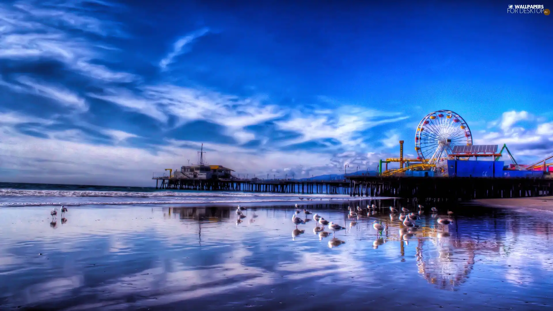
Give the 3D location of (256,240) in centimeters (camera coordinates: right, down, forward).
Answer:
(-58, 251, 1092)

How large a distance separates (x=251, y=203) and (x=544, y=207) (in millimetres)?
22548

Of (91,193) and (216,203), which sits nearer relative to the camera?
(216,203)

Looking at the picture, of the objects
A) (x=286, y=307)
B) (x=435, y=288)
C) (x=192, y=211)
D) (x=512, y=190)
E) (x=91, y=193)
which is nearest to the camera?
(x=286, y=307)

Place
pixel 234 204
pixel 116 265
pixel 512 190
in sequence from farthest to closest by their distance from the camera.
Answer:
pixel 512 190
pixel 234 204
pixel 116 265

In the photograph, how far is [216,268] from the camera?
282 inches

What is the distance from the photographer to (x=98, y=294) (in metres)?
5.45

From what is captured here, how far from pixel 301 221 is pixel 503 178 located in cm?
5082

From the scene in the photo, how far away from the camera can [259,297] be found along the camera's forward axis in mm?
5344

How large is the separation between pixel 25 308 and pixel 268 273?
3.70 metres

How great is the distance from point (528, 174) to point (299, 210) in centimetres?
5533

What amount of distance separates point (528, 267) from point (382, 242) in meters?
3.75

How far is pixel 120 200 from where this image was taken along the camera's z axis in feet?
106

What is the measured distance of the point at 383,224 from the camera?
1567 cm

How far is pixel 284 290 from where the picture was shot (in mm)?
5672

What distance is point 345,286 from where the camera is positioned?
588 centimetres

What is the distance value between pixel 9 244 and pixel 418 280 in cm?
984

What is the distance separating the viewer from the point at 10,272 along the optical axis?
21.9 ft

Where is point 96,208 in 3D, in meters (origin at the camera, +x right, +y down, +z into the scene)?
(-11.14, 3.26, 22.95)

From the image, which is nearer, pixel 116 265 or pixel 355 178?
pixel 116 265

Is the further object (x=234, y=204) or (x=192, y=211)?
(x=234, y=204)

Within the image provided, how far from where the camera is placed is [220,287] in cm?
581

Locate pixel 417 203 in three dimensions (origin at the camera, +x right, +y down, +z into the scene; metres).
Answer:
(14.30, 4.90, 37.62)
